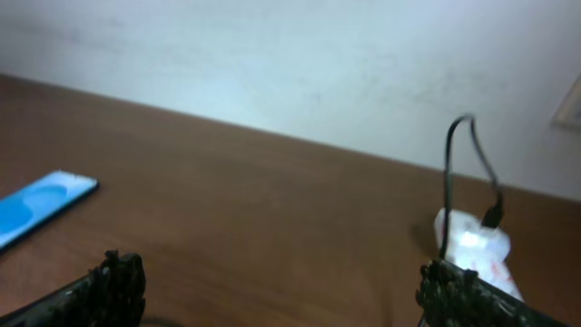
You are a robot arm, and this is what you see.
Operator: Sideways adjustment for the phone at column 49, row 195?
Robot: Close to 31cm left.
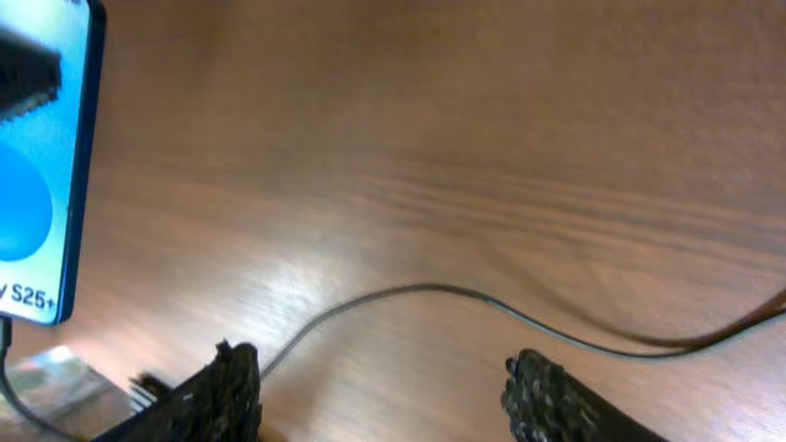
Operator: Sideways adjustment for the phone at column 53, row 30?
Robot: Close to 15cm left.
